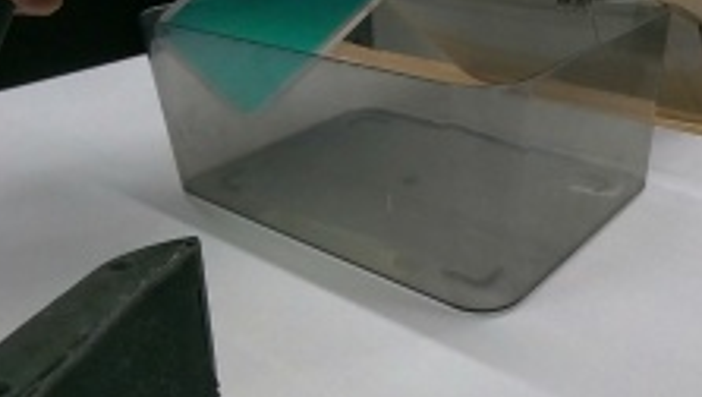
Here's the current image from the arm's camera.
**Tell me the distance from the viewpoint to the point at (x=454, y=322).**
0.274 metres

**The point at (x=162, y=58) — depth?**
0.362 metres

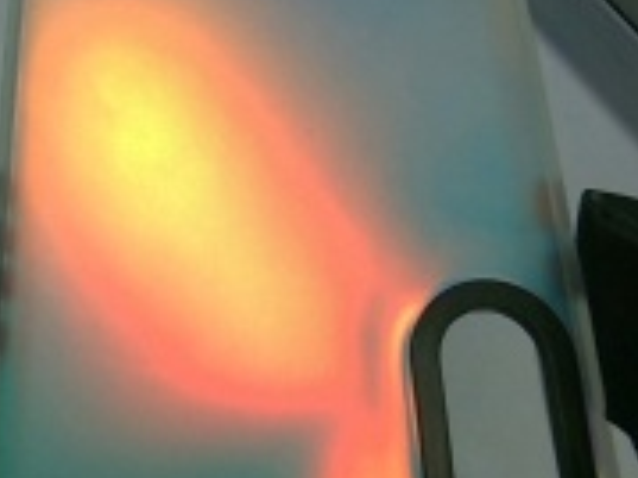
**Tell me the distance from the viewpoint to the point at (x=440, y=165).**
0.089 metres

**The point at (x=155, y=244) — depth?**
0.083 metres

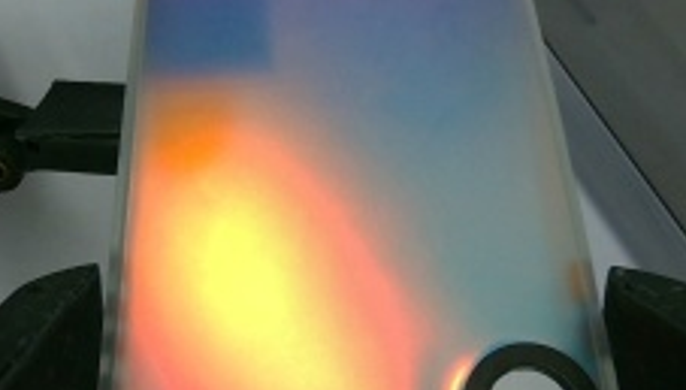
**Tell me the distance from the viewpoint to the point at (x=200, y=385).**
0.080 metres

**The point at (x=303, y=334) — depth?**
0.083 metres

